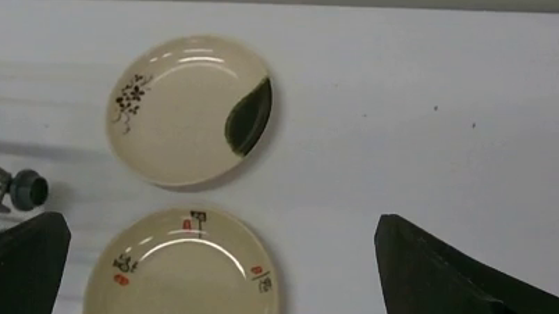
[request] Pulling the cream plates at pixel (182, 306) to centre it in the picture: is the trailing edge its right or left side?
[A] right [B] left
[reply] B
[request] If the robot shifts sideways to the camera's left, does it go away from or toward the cream plates at pixel (182, 306)?
[A] toward [B] away from
[reply] A
